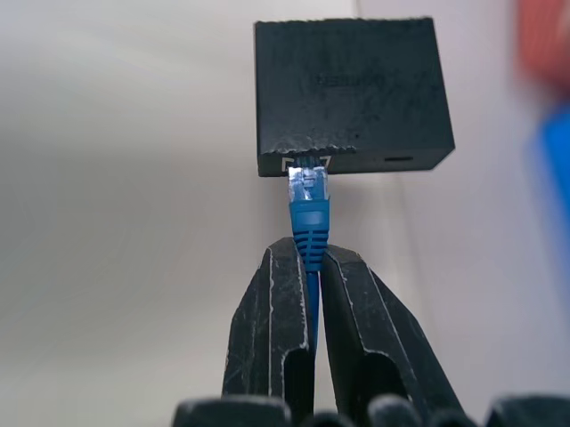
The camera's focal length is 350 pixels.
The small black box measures 2.1 inches across.
